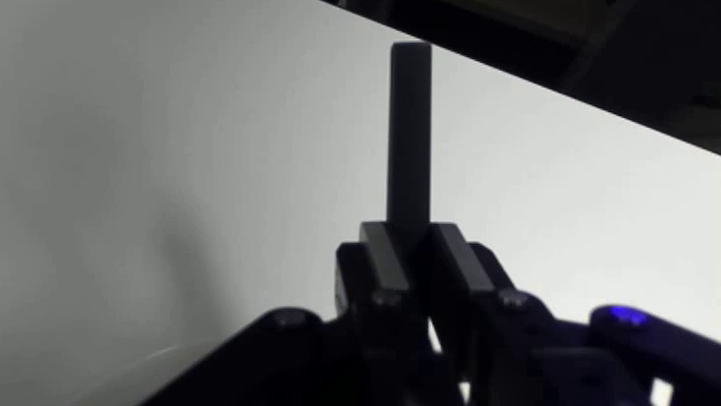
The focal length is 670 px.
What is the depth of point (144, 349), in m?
0.273
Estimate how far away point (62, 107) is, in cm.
31.8
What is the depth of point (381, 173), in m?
0.306
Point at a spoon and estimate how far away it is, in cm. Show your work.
Location: (410, 138)
Edge pixels: (407, 255), (412, 41)
Size in the image = √((412 - 407)² + (255 - 41)²) = 214 px
Real size ≈ 5.3 cm
Depth = focal length × real size / size in the image = 670 × 5.3 / 214 = 16.6 cm
